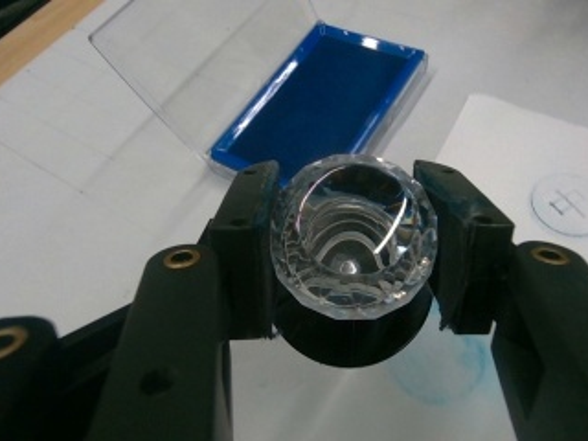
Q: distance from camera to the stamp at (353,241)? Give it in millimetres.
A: Its depth is about 97 mm.
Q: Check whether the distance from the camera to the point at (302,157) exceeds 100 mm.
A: Yes
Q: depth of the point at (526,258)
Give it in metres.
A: It's about 0.075 m away.
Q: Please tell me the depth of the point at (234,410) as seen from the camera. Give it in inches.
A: Around 7.4 in.
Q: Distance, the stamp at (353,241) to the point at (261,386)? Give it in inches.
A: Roughly 4.9 in in a straight line.
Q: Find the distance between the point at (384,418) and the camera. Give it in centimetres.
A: About 17.5 cm from the camera.
